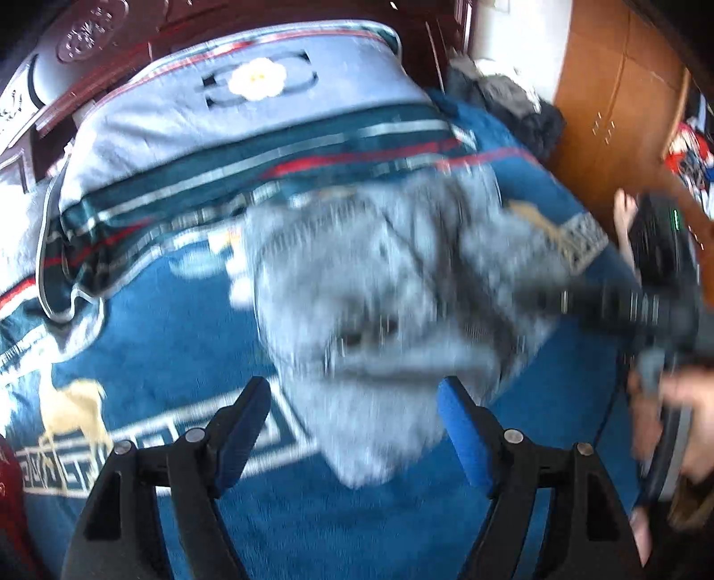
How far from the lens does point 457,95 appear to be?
48.6 centimetres

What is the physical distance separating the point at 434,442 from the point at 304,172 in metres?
0.33

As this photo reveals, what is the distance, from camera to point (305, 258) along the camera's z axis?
0.20 metres

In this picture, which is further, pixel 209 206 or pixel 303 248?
pixel 209 206

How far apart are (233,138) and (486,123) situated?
0.50 m

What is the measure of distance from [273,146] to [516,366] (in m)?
0.38

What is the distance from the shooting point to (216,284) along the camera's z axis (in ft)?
0.81

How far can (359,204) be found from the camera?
9.08 inches

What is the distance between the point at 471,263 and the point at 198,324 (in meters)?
0.25

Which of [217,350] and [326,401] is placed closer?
[326,401]

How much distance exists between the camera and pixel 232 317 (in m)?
0.23

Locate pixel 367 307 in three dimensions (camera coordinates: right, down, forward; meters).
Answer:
(0.011, 0.001, 0.191)

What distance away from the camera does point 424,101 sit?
334mm

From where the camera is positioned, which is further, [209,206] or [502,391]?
[209,206]

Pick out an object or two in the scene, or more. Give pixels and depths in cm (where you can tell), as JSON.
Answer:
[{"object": "light blue pillow", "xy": [250, 103], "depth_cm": 28.5}, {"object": "blue deer-patterned bed blanket", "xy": [170, 339], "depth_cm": 21.3}, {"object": "wooden wardrobe", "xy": [620, 89]}, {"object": "grey striped denim pants", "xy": [371, 304], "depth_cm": 19.3}]

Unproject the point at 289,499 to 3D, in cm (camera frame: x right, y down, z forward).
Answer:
(-4.2, 13.1, 14.8)

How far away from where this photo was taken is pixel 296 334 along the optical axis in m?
0.18

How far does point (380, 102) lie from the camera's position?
1.039 feet
